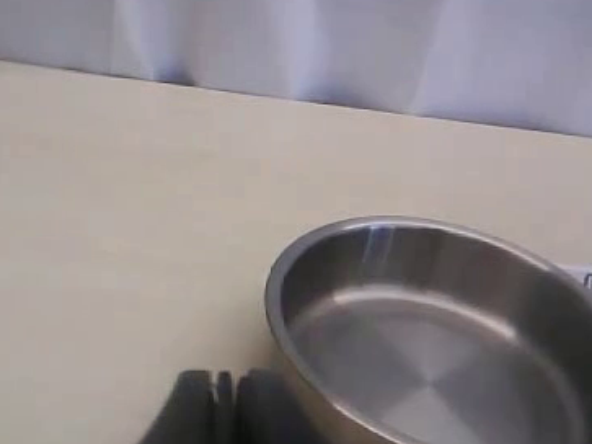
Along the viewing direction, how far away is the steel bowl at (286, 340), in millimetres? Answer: 352
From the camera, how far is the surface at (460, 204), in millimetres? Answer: 577
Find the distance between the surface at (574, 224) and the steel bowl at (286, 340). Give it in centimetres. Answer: 30.4
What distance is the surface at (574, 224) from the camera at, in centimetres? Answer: 57.7
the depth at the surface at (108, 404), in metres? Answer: 0.361
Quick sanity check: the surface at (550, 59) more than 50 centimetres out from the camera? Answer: Yes.
